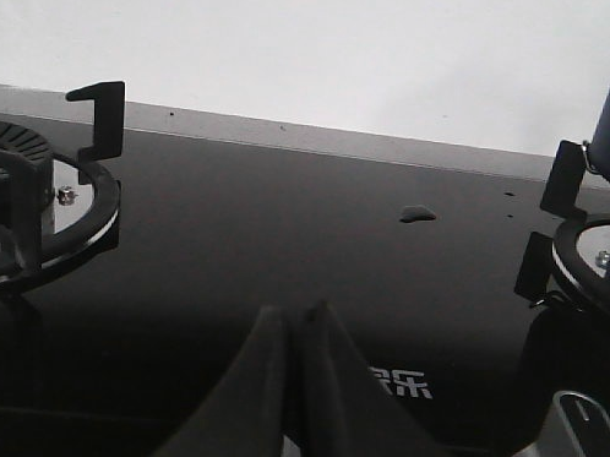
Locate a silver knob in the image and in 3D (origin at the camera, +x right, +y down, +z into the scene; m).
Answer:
(577, 455), at (0.073, 0.060, 0.170)

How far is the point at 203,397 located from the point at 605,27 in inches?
19.82

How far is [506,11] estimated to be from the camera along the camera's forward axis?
53.0 centimetres

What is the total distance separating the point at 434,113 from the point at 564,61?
0.125 metres

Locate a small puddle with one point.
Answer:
[417,215]

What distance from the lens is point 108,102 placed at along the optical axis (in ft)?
1.176

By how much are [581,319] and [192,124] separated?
0.342m

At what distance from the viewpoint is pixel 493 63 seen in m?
0.550

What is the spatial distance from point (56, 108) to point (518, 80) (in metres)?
0.412

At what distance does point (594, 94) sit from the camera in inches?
22.35

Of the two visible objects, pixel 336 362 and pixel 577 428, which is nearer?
pixel 336 362

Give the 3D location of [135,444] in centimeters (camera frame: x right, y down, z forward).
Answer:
(-5.5, 6.9, 20.3)

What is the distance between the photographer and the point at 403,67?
0.547m

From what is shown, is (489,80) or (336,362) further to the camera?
(489,80)

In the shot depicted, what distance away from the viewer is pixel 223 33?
20.63 inches

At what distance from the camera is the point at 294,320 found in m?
0.101

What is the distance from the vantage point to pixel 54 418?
207 mm

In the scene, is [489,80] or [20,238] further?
[489,80]

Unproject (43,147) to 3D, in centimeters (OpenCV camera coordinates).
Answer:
(-14.0, -4.3, 32.1)
